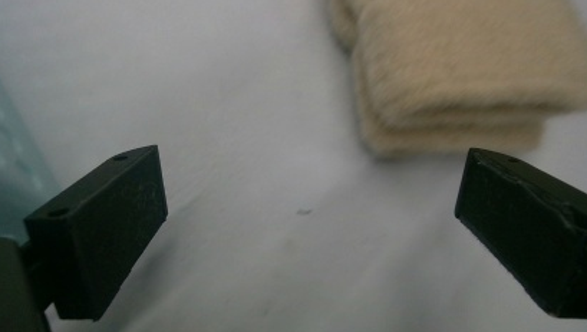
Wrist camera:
camera depth of the glove at pixel x=452, y=74:
9.9 cm
estimated depth of the point at x=114, y=216:
6.6 cm
distance camera to the point at x=515, y=220:
6.6 cm
the point at x=442, y=29 depth value:
10.6 cm
the point at x=411, y=250 depth from viewpoint:
11.4 cm
